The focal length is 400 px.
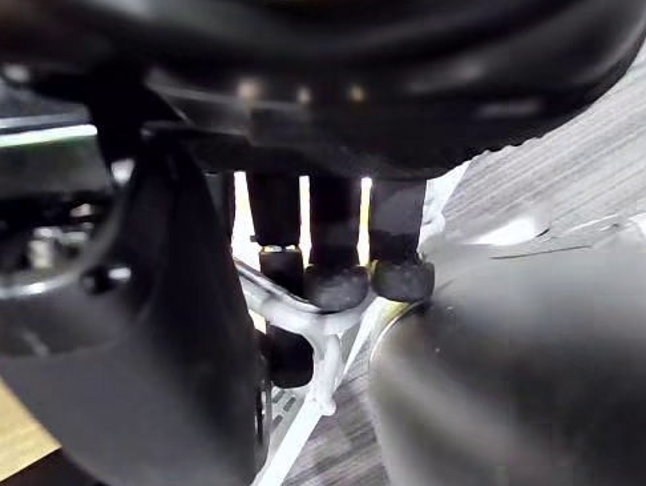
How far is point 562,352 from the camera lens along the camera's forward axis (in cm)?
9.7

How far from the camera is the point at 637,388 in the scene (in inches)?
3.04

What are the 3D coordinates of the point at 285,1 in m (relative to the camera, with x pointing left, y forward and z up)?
(0.004, 0.041, 0.025)

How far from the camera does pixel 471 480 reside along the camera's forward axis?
82mm

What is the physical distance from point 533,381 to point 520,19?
0.267 feet

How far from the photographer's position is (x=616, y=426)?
72mm

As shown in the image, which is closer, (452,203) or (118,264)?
(118,264)

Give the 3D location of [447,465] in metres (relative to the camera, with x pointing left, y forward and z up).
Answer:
(-0.028, 0.088, -0.050)

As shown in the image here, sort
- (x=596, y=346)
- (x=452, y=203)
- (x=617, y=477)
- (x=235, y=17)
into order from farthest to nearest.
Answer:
(x=452, y=203) → (x=596, y=346) → (x=617, y=477) → (x=235, y=17)

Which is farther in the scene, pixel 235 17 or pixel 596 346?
pixel 596 346

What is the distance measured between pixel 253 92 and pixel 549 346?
0.097 m

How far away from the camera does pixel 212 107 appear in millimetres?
51

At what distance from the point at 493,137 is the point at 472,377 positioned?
7.0 cm

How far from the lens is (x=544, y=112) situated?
0.184 ft

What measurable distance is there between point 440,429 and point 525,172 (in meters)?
0.610

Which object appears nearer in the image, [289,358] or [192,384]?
[192,384]

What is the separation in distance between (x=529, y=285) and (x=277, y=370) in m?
0.091

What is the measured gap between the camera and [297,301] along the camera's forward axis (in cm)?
12.4

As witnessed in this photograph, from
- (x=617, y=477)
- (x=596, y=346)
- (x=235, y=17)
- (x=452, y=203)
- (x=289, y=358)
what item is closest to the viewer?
(x=235, y=17)

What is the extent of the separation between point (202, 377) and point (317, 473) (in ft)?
2.414

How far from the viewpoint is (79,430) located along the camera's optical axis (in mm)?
65

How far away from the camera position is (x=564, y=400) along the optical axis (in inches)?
3.30

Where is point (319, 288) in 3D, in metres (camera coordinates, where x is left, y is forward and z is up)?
(0.001, 0.121, -0.014)
